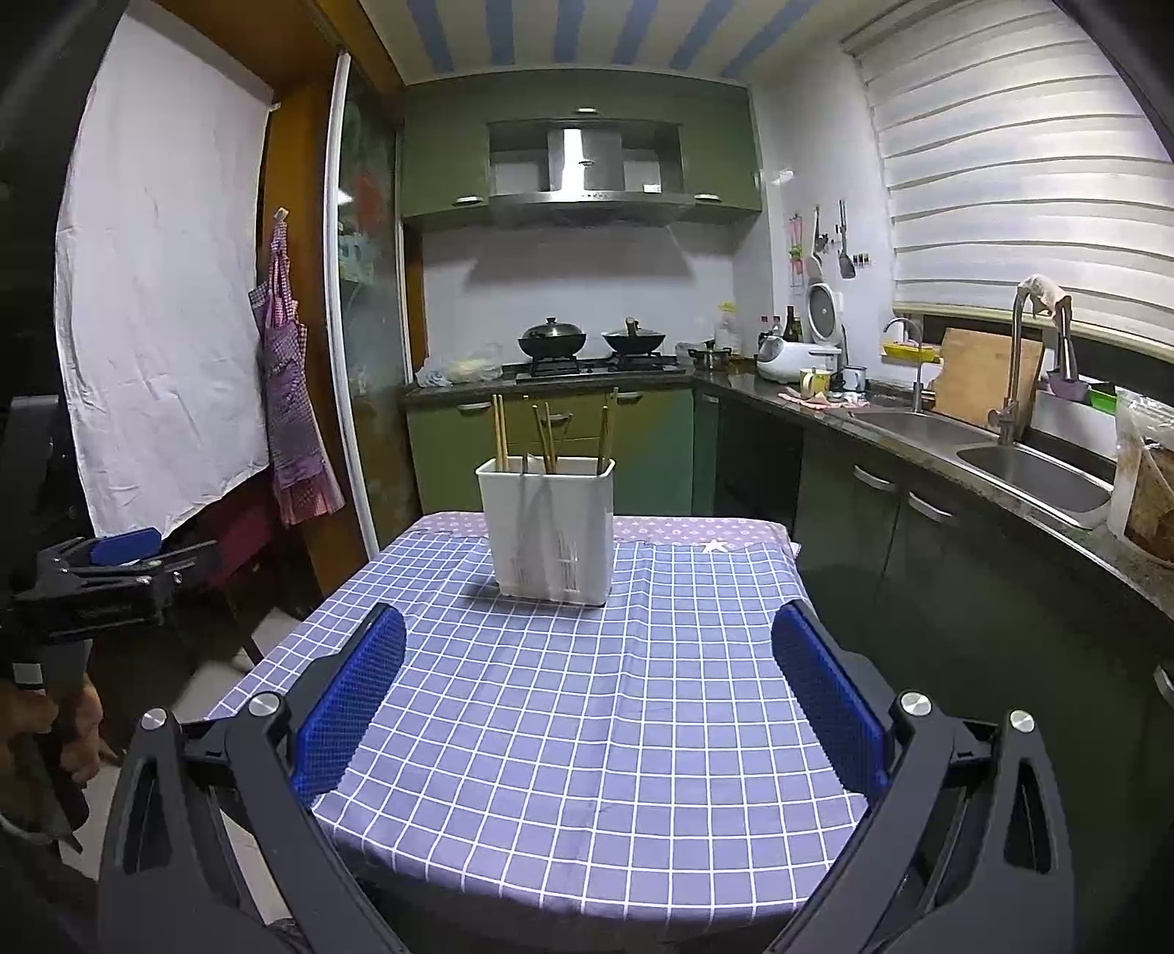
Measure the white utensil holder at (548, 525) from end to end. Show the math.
Physical span ≈ 14.0 cm
Endpoints: (488, 530), (612, 531)
Apparent span = sqrt((612 - 488)^2 + (531 - 530)^2) = 124 px
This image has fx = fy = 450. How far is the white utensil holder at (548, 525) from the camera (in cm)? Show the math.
Distance = focal length * physical span / apparent span = 450 * 14.0 / 124 = 50.8 cm
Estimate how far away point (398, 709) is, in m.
0.354
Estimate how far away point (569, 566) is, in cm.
49.5
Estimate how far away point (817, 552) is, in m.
1.089
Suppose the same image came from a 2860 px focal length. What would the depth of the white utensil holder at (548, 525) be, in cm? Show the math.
Distance = focal length * physical span / apparent span = 2860 * 14.0 / 124 = 322.9 cm
